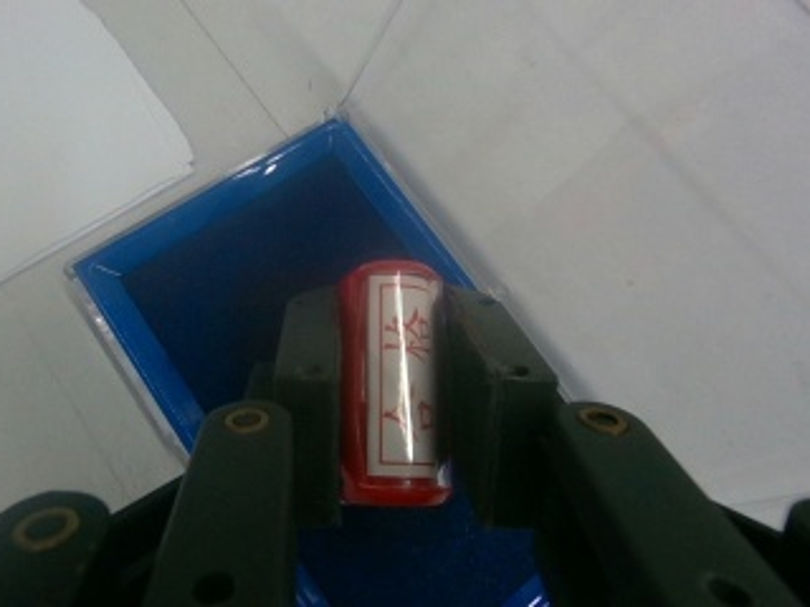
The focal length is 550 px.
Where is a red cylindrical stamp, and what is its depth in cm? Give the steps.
Position in the image: (396, 474)
Opposite edges: (392, 261), (396, 504)
Size in pixels = sqrt((396 - 392)^2 + (504 - 261)^2) = 243 px
Real size: about 3.9 cm
Depth = focal length * real size / size in pixels = 550 * 3.9 / 243 = 8.8 cm
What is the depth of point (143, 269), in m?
0.137
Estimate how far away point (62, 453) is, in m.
0.138
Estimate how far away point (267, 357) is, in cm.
13.5
